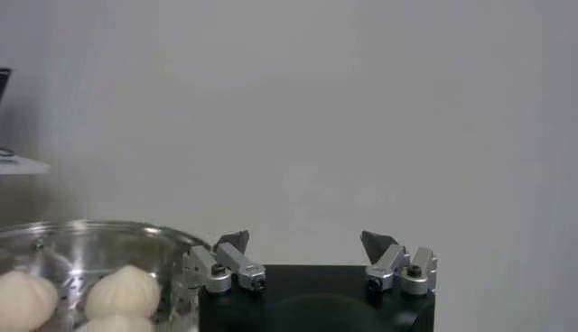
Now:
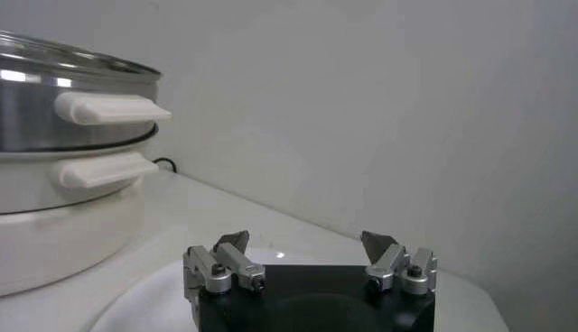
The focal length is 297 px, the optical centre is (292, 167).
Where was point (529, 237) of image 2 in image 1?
out of view
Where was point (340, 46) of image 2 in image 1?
[416, 198]
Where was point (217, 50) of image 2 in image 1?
[278, 197]
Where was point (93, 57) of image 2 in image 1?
[158, 232]
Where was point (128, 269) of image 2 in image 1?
out of view
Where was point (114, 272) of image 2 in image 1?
out of view
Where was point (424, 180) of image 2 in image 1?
out of view
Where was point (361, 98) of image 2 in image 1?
[451, 260]
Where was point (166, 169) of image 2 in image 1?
hidden
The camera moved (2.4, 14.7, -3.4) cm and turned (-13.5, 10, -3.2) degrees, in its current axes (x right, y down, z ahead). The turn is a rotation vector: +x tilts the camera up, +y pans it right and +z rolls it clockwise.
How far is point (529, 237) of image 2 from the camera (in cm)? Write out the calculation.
In image 1: out of view, so can't triangulate
Depth by eye ≈ 44.5 cm
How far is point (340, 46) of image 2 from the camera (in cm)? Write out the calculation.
In image 1: (416, 198)
Lens distortion: small
With the camera's turn undone = (416, 198) rotated by (13.5, -10, 3.2) degrees = (359, 133)
Disparity in y = 133 - 46 = 87 px
Pixels from centre = 133 - 167 = -34 px
Depth = (focal length × move down - pixels from centre × move ahead) / disparity = (297 × 14.7 - (-34) × (-3.4)) / 87 = (4365.9 - 115.6) / 87 = 4250.3 / 87 = 48.9 cm
